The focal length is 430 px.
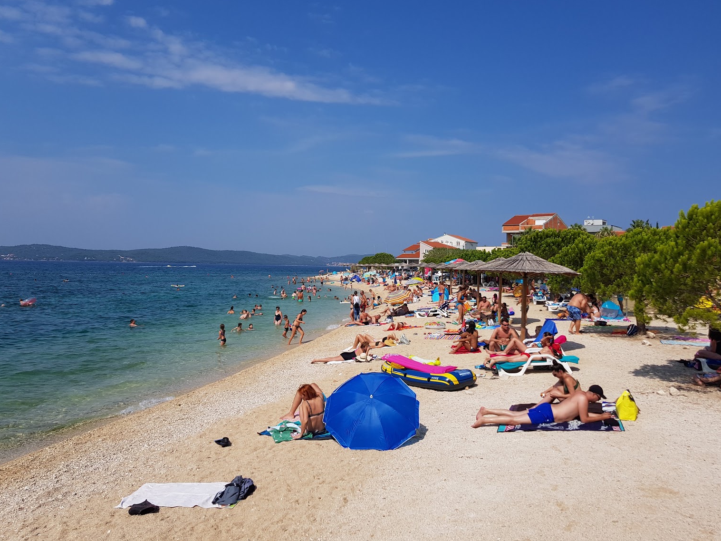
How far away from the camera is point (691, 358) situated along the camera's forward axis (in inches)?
368

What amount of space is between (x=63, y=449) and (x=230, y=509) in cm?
427

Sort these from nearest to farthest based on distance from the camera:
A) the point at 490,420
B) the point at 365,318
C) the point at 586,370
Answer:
the point at 490,420, the point at 586,370, the point at 365,318

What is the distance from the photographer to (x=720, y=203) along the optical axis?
6947mm

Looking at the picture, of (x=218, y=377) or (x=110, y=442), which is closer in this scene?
(x=110, y=442)

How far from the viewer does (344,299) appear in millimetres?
36940

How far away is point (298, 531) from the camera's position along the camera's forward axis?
4.24 m

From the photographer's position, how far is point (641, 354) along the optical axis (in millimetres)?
10049

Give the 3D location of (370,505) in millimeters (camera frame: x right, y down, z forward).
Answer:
(104, 2523, 4565)

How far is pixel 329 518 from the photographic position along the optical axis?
4404mm

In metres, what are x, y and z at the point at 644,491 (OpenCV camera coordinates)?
(2.93, 2.28, 4.34)

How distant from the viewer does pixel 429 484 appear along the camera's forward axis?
4.82m

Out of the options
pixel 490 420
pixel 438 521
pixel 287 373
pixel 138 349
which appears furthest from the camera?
pixel 138 349

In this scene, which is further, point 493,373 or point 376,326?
point 376,326

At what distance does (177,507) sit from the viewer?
15.8 feet

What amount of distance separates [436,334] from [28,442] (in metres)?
10.9

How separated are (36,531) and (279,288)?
5016 cm

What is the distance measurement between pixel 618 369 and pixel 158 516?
870 centimetres

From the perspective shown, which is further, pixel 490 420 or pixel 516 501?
pixel 490 420

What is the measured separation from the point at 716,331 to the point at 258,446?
330 inches

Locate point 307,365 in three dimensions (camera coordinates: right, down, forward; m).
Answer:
(-1.45, 2.64, 11.83)

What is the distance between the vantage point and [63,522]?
15.8ft

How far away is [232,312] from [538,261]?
19705 mm
